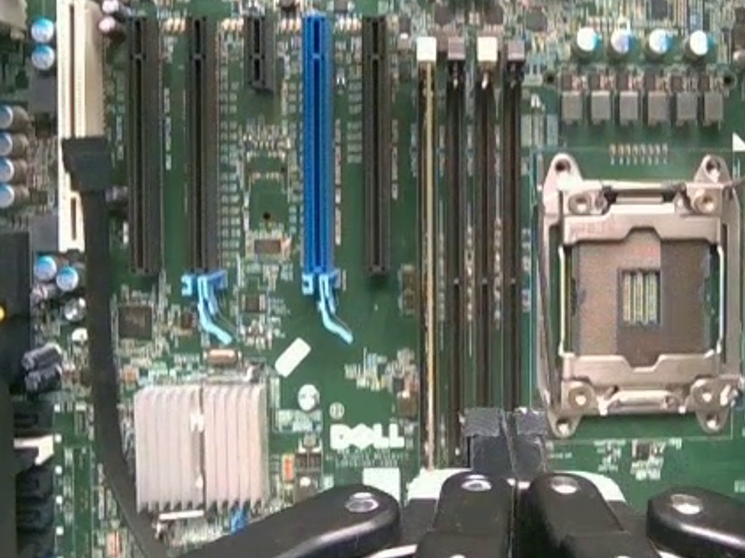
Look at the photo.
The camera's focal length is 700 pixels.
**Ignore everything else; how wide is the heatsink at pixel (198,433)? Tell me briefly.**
Approximately 45 mm.

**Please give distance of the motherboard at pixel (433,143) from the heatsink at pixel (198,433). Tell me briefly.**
I get 131 mm.

